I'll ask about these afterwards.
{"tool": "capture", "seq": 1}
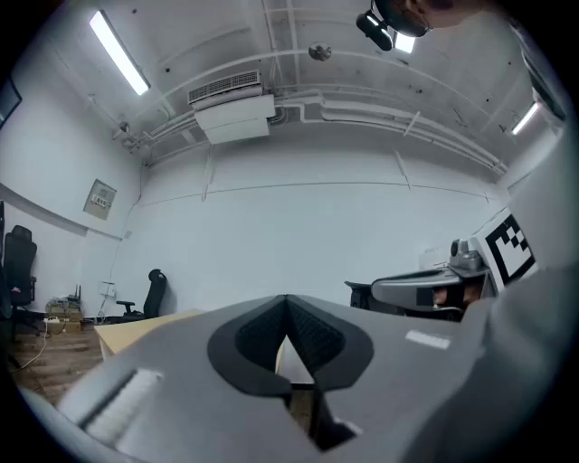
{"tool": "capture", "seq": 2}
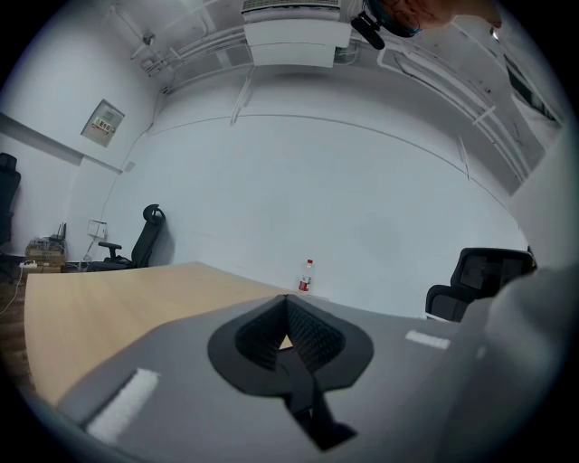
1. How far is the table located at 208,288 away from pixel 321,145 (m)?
approx. 1.22 m
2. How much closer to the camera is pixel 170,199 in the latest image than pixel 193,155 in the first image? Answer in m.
0.87 m
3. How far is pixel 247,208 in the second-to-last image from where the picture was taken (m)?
approx. 1.49 m
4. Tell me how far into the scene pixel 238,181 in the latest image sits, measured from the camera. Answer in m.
approx. 0.99 m
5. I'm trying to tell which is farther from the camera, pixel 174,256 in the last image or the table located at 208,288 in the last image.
pixel 174,256 in the last image
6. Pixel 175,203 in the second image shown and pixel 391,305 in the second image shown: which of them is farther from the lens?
pixel 175,203 in the second image shown
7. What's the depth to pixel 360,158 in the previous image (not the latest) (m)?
approx. 1.59 m
